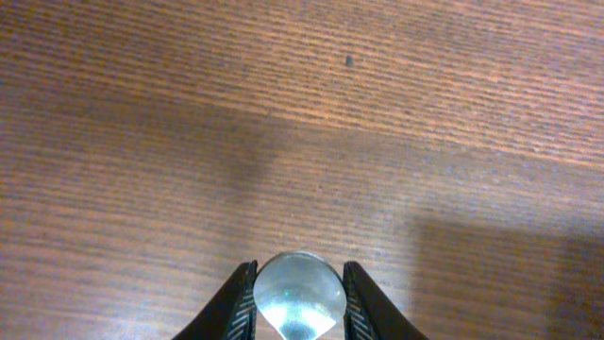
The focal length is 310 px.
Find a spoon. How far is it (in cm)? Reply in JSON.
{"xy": [298, 289], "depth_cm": 8.7}
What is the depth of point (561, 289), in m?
0.138
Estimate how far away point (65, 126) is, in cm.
13.2
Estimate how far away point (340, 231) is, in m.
0.136
